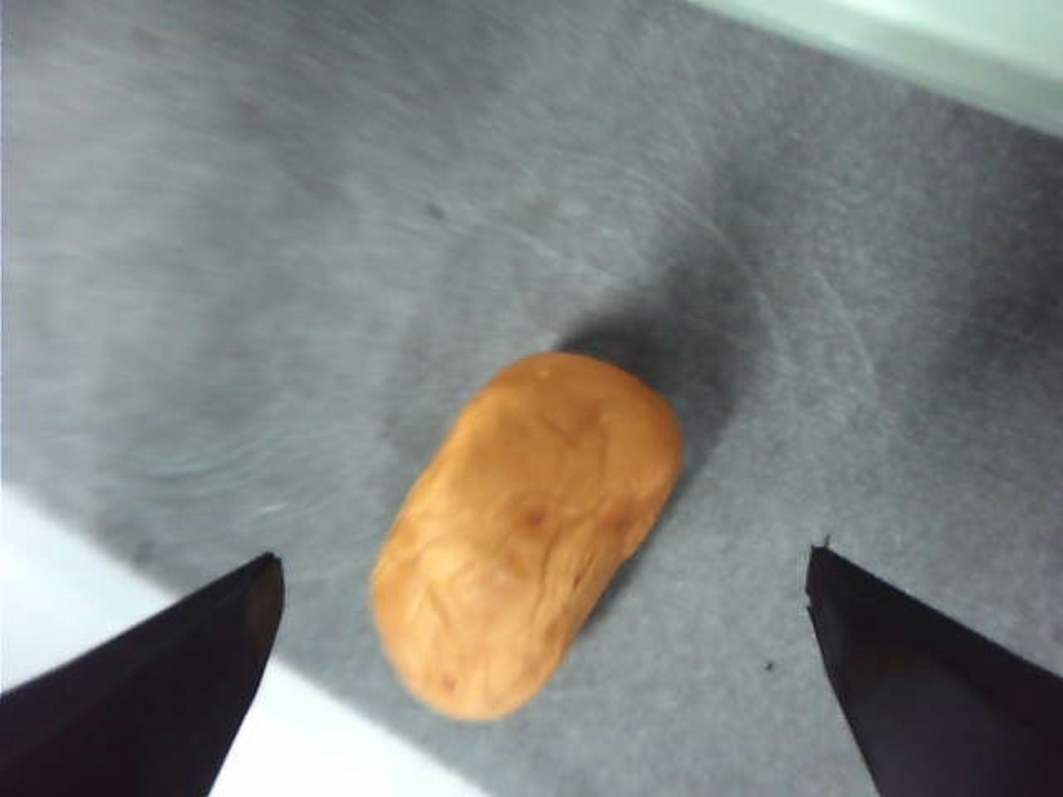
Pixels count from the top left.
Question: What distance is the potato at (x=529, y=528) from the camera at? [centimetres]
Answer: 15.2

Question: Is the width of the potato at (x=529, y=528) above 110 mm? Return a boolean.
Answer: False

